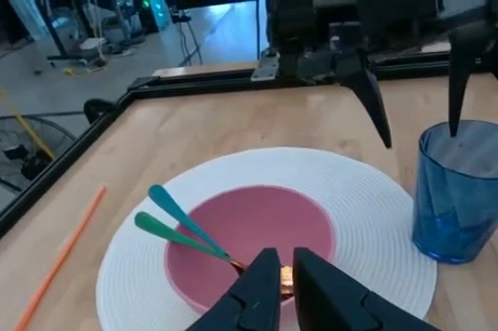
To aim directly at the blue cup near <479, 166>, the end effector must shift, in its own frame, down.
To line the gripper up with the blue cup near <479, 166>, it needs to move 19.5 centimeters right.
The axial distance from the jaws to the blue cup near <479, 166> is 20.8 centimeters.
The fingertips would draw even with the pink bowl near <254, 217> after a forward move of 23.7 centimeters.
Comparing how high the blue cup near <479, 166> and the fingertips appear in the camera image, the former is higher.
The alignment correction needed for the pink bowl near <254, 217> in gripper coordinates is 0.6 centimeters left and 8.7 centimeters down.
